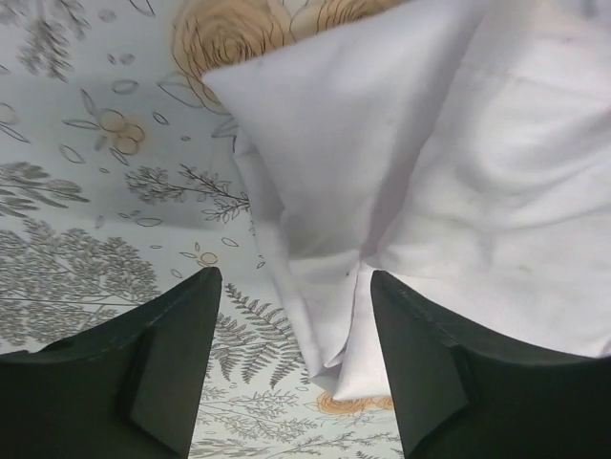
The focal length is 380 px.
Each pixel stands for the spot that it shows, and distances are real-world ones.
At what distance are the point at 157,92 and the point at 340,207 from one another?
2.99 inches

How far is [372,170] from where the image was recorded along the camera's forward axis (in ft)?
0.409

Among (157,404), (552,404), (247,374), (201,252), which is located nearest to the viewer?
(552,404)

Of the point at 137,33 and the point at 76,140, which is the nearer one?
the point at 137,33

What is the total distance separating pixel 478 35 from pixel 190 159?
4.09 inches

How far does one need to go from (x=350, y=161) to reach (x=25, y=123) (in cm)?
11.7

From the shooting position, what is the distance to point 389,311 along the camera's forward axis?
4.77 inches

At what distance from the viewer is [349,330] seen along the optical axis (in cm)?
17.8

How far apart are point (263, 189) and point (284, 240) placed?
0.076ft

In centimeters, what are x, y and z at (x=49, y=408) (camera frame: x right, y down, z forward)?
(-3.6, 2.5, 5.3)

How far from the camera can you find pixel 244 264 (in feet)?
0.593

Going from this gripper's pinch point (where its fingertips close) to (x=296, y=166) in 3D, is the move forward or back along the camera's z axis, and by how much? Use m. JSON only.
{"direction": "back", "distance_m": 0.026}

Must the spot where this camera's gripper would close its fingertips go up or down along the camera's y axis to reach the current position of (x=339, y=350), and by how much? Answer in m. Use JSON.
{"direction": "down", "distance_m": 0.040}

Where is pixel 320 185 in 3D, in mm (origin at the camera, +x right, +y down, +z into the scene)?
(8, -16, 129)

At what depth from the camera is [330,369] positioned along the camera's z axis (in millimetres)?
200

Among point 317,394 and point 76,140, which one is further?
point 317,394

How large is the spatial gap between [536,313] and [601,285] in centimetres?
2.5

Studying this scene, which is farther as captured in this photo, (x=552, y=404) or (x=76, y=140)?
(x=76, y=140)

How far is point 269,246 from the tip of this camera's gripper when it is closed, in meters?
0.029

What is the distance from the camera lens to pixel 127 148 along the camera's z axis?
0.141 metres

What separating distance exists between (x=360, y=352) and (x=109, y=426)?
0.129m

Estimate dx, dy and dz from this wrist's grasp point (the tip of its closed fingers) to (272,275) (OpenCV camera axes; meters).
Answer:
(-0.011, 0.003, 0.036)

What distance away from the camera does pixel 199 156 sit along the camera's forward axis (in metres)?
0.145

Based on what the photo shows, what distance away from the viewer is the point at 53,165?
0.144 meters

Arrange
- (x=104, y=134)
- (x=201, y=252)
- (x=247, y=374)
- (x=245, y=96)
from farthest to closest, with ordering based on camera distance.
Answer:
(x=247, y=374) → (x=201, y=252) → (x=104, y=134) → (x=245, y=96)

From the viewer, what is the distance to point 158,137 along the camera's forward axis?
0.139 metres

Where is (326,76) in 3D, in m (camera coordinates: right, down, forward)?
(0.008, -0.044, 0.105)
